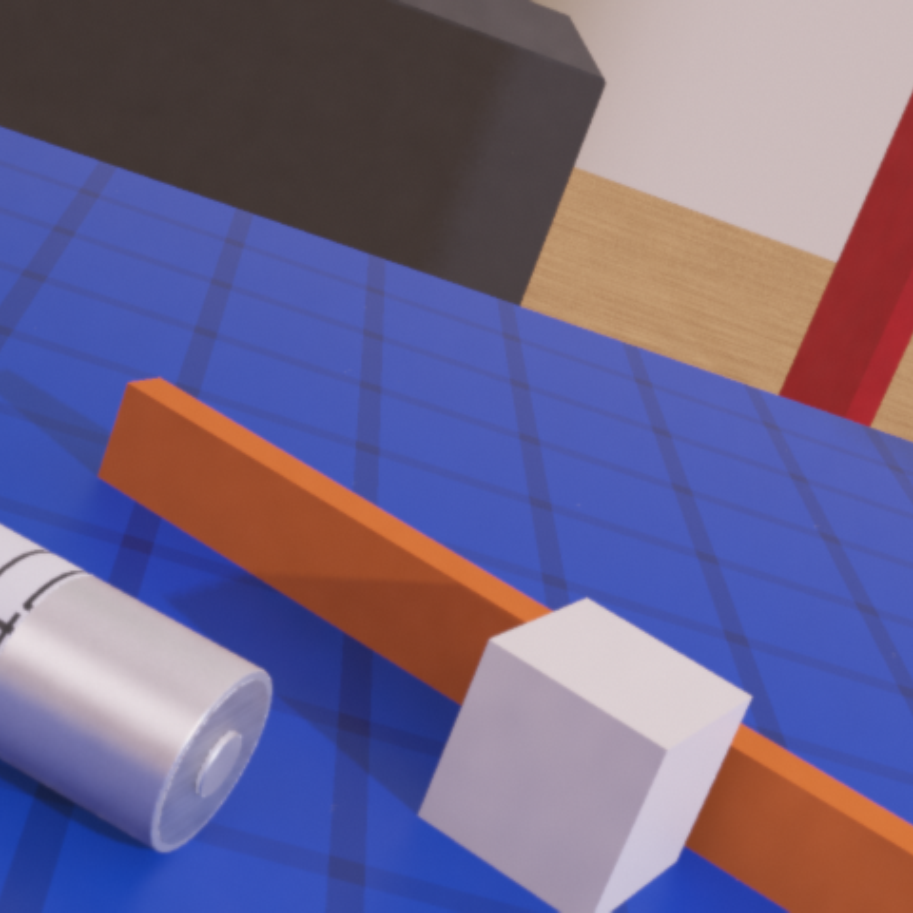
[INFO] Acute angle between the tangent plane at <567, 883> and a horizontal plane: 90°
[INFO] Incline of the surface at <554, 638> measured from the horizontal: 0°
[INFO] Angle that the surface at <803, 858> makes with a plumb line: 0°
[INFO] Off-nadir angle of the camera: 70°
